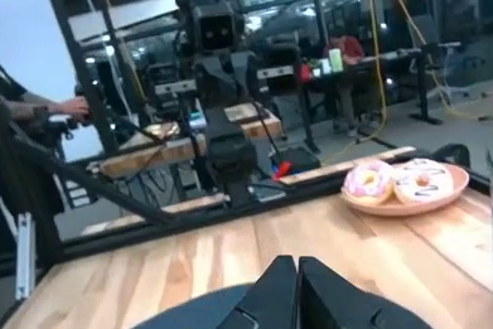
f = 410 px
What's the actual width across the pink donut in inches? 3.0 inches
Using depth, how far is the pink plate seen at (390, 208) from the pink donut seen at (371, 178) in inches? 3.1 inches
the depth at the pink plate in inches? 23.6 inches
